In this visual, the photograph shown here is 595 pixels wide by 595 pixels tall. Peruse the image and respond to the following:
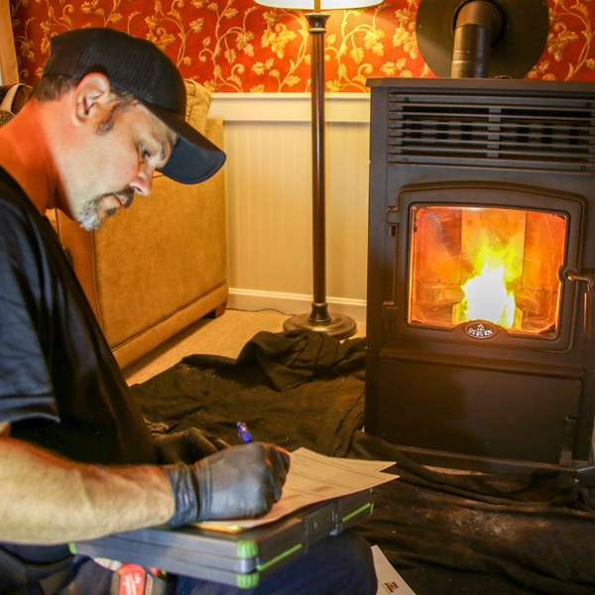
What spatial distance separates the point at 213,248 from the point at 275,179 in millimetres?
412

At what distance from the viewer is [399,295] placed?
5.51ft

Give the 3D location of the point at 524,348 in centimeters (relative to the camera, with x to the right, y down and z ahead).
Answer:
(58, 13, 163)

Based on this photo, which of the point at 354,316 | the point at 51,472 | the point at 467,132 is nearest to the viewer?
the point at 51,472

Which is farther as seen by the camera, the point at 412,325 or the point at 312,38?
the point at 312,38

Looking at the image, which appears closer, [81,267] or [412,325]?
[412,325]

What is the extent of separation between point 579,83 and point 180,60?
1.89m

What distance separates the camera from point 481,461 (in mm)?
1729

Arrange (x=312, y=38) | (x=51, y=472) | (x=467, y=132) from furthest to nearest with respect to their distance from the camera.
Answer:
(x=312, y=38)
(x=467, y=132)
(x=51, y=472)

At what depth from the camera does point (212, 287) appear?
113 inches

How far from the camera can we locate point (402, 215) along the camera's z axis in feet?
5.30

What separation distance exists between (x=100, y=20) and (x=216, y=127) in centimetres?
78

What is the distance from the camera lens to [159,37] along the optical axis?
9.22 feet

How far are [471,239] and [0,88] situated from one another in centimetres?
174

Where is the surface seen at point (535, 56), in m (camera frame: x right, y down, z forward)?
(0.68, -0.69, 1.80)

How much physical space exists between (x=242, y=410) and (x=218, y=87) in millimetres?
1491

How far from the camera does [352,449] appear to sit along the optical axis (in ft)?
6.01

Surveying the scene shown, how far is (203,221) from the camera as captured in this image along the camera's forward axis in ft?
8.86

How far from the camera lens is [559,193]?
1499 mm

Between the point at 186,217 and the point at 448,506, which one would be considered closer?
the point at 448,506

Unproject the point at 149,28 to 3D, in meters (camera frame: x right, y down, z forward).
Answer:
(-0.66, -1.20, 2.80)

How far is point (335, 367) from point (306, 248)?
2.42 feet

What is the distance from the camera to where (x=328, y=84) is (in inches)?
104
